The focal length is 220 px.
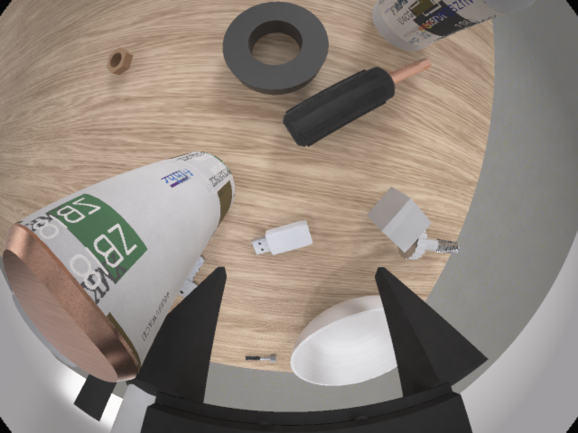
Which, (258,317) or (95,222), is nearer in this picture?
(95,222)

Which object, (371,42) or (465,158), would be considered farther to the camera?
(465,158)

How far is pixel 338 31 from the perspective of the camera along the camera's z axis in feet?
0.36

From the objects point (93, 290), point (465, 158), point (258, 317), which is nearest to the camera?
point (93, 290)

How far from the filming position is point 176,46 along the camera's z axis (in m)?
0.11

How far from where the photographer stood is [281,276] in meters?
0.18

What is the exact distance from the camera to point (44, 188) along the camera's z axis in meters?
0.14

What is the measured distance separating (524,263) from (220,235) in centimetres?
254.0

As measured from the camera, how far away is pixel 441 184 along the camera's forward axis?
6.04 inches

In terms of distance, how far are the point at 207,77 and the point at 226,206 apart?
91 mm

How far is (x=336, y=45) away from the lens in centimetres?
11.5

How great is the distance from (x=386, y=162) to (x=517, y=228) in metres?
1.89

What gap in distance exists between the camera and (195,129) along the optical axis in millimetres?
135

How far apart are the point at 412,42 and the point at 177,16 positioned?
0.557 ft

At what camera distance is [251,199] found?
0.15 m

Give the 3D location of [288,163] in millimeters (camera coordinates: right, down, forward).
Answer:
(0, -36, 146)

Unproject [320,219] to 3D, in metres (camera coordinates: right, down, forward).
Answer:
(0.023, 0.002, 0.162)
